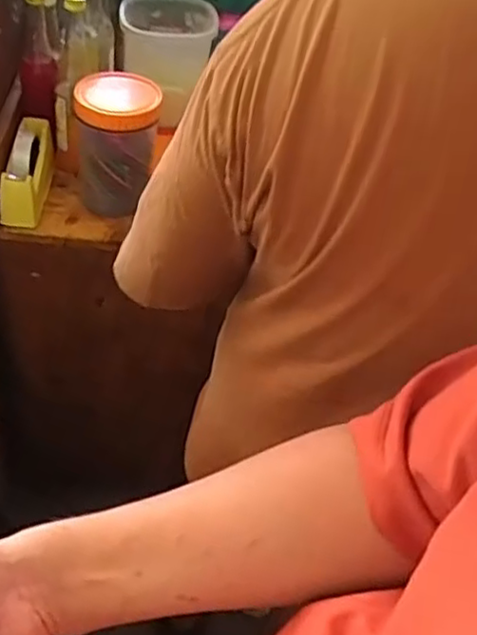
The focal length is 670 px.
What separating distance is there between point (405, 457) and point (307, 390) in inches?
7.11

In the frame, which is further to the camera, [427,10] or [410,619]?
[427,10]

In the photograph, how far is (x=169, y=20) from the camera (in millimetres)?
1190

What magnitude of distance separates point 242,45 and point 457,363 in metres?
0.258

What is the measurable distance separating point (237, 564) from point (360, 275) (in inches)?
7.61

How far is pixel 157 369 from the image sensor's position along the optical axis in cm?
122.2

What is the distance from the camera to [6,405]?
1.218 m

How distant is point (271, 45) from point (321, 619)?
1.160 ft

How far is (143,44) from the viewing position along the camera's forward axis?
1.086 metres

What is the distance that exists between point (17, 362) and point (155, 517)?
0.846 m

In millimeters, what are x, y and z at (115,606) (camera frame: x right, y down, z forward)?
(-71, 163, 379)

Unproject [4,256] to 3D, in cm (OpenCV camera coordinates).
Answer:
(-36.2, -9.4, 99.5)

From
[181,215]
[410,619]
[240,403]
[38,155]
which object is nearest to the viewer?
[410,619]

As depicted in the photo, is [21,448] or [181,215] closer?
[181,215]

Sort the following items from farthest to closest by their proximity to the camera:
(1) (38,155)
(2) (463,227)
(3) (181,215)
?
(1) (38,155), (3) (181,215), (2) (463,227)

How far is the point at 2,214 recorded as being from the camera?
3.107ft

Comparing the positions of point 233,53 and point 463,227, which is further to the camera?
point 233,53

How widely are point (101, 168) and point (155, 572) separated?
0.693 metres

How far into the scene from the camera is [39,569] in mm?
370

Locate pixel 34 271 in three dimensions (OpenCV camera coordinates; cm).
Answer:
(-32.3, -7.2, 102.6)

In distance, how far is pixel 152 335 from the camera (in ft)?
3.813

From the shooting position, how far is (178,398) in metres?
1.279

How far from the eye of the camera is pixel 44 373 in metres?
1.193
